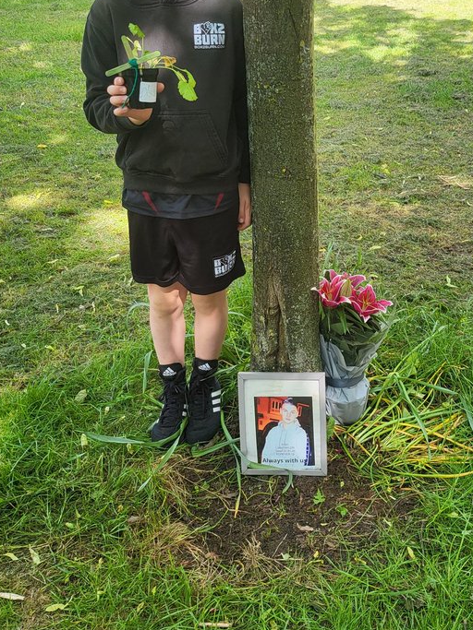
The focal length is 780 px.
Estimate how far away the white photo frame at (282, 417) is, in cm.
257.0
